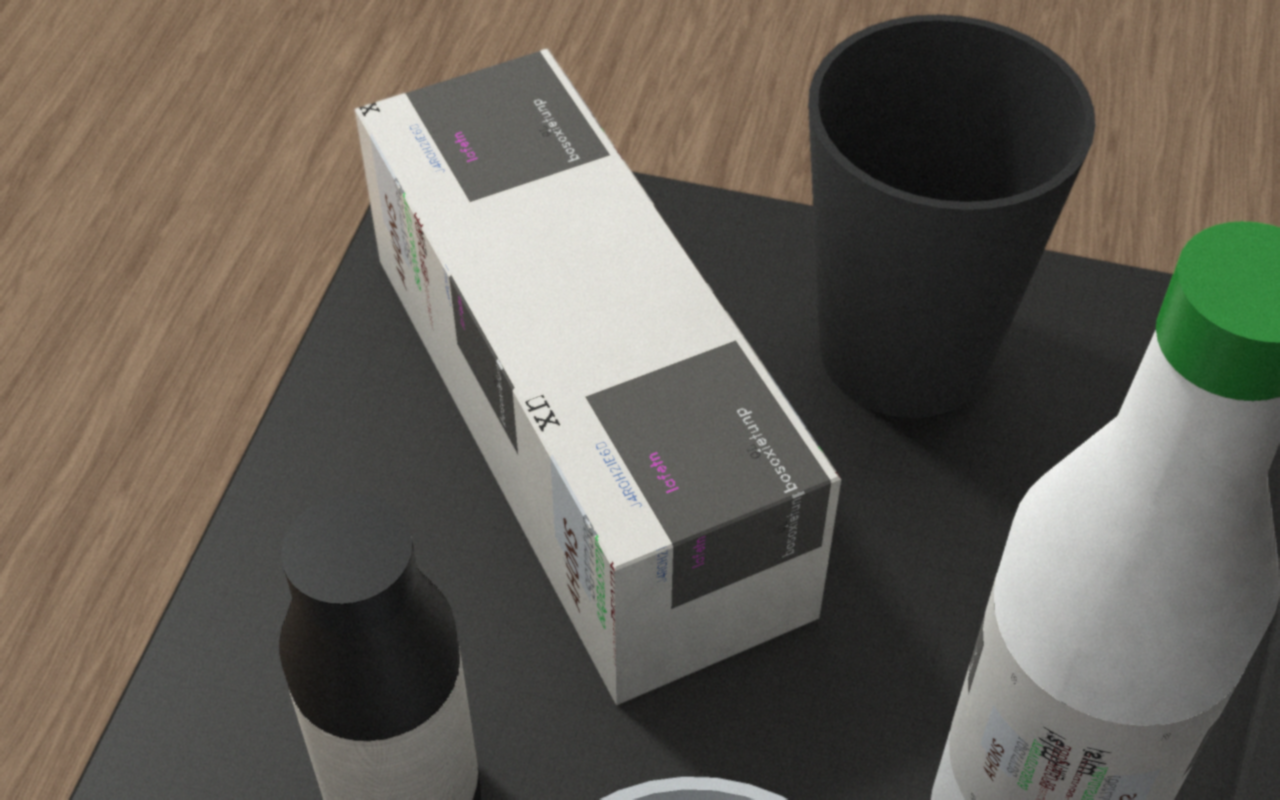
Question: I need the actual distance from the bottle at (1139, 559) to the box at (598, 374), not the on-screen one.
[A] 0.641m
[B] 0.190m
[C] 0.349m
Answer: B

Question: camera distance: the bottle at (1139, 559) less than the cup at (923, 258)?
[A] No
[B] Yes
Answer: B

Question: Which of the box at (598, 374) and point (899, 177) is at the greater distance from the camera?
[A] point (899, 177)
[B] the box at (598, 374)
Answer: A

